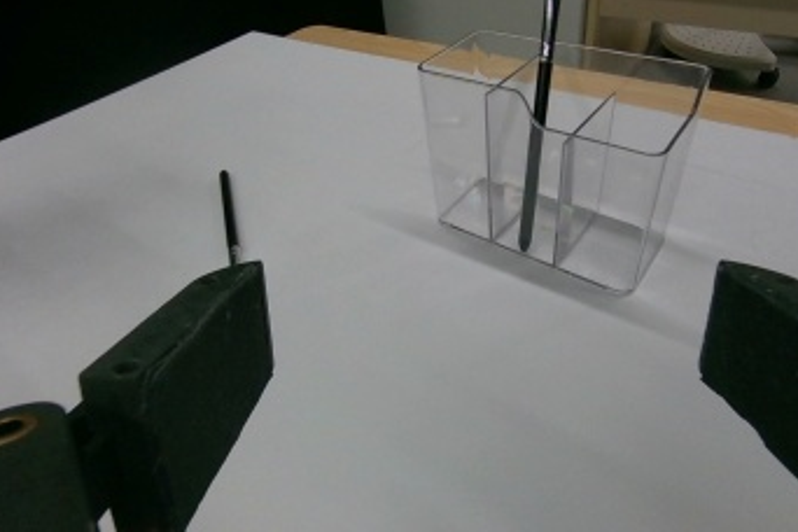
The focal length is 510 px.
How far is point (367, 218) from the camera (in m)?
0.334
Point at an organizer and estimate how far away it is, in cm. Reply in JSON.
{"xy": [617, 129], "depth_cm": 27.1}
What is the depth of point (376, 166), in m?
0.380
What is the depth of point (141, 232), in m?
0.346
